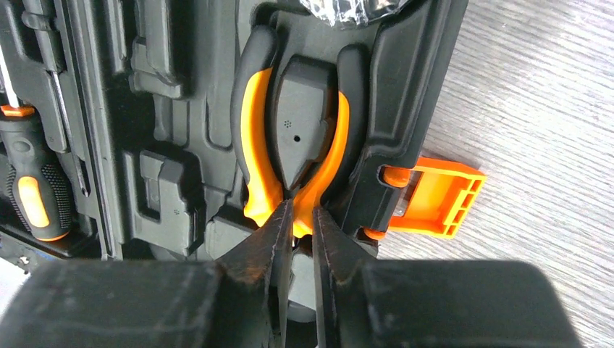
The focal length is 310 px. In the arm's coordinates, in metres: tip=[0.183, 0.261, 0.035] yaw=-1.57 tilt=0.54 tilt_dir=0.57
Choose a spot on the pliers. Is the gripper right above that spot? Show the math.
Pliers: at (254, 72)
Spot straight below the gripper: (302, 210)
Gap right in the image ≈ -0.020 m
Gap up in the image ≈ 0.062 m
Image right, in the arm's axes = (cos(yaw), sin(yaw)) = (cos(-1.57), sin(-1.57)) = (0.001, -1.000)
Image up, in the arm's axes = (-sin(yaw), cos(yaw)) = (1.000, 0.001)
Move = gap right · image right + gap up · image up = -0.020 · (0.001, -1.000) + 0.062 · (1.000, 0.001) = (0.062, 0.020) m
Goal = tip + move = (0.183, 0.261) + (0.062, 0.020) = (0.245, 0.281) m
Distance to move = √(0.062² + 0.020²) = 0.065 m
Lined up (within 0.02 m)? 0.065 ≥ 0.02, so no
